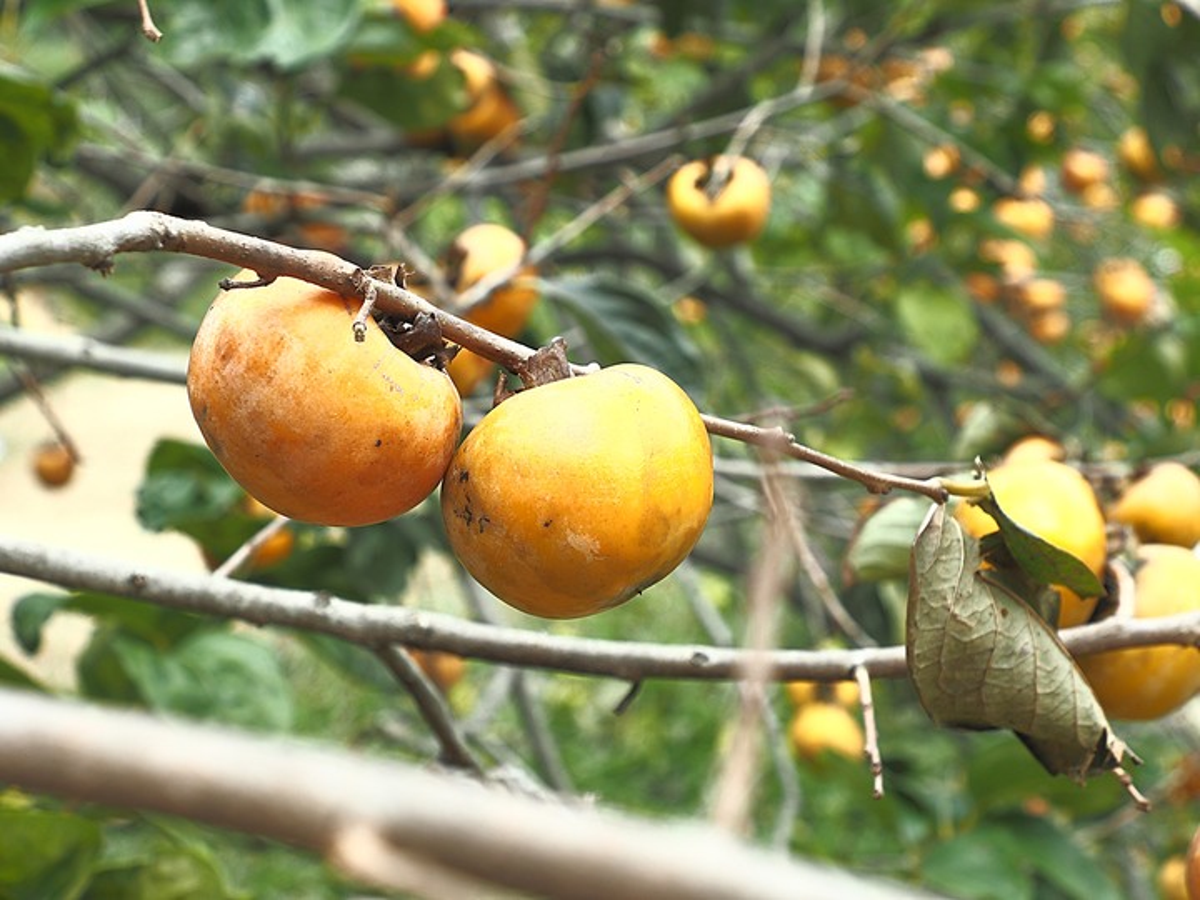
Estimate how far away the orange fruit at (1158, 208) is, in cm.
201.6
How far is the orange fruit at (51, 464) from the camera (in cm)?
186.1
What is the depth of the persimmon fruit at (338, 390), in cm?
54.6
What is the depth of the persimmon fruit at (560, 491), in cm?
55.4
